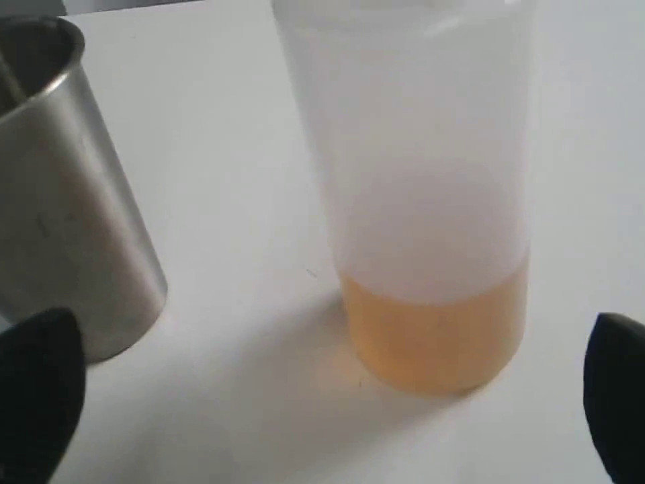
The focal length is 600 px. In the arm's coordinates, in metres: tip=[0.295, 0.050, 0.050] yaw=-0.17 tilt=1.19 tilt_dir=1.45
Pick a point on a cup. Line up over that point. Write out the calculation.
Cup: at (31, 202)
Going straight down, the gripper lands: below the image
Offset right in the image ≈ -0.096 m
Offset up in the image ≈ 0.069 m
Image right, in the arm's axes = (cos(yaw), sin(yaw)) = (cos(-0.17), sin(-0.17)) = (0.986, -0.169)
Image up, in the arm's axes = (-sin(yaw), cos(yaw)) = (0.169, 0.986)
Move = offset right × image right + offset up × image up = -0.096 × (0.986, -0.169) + 0.069 × (0.169, 0.986) = (-0.083, 0.084) m
Target = tip + move = (0.295, 0.050) + (-0.083, 0.084) = (0.212, 0.134) m
Distance to move = √((-0.083)² + 0.084²) = 0.118 m
Lined up to begin with (within 0.02 m)? 0.118 ≥ 0.02, so no
